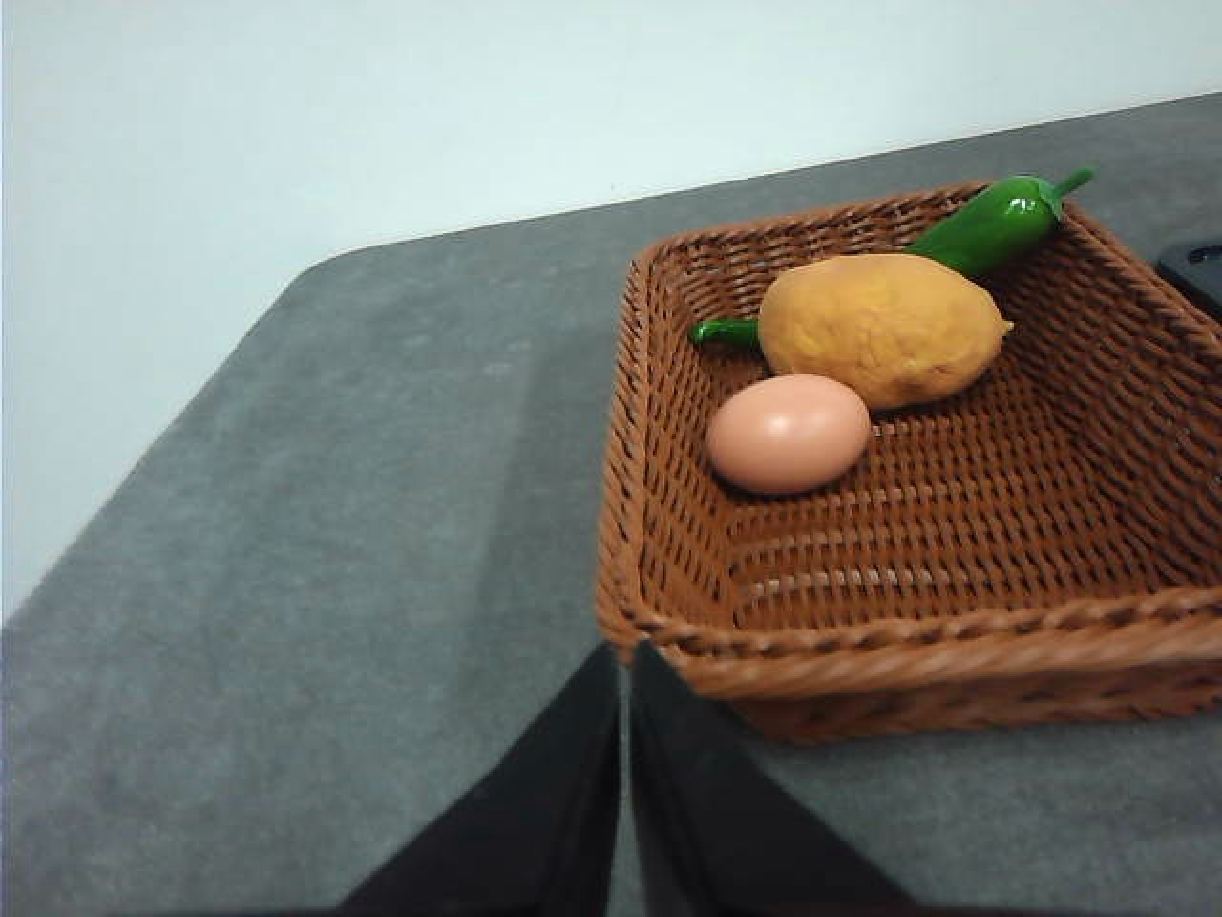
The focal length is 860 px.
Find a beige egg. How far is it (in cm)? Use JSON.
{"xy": [787, 432], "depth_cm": 30.2}
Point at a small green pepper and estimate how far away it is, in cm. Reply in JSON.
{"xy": [988, 224], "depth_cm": 36.4}
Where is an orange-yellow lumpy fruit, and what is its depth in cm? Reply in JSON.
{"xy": [883, 331], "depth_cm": 32.3}
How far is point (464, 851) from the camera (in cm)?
7.4
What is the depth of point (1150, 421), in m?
0.284
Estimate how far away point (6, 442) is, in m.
0.784
